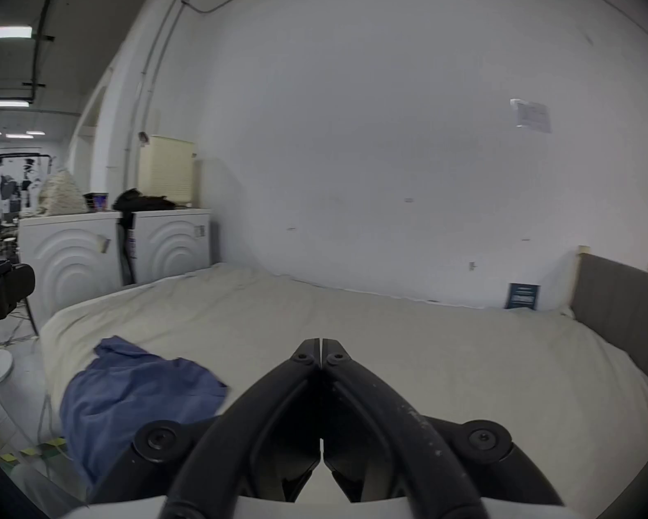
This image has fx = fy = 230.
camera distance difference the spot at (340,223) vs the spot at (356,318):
38.5 cm
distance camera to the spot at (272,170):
131.9 cm
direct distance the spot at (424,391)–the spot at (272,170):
132.5 cm
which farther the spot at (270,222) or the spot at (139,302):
The spot at (270,222)
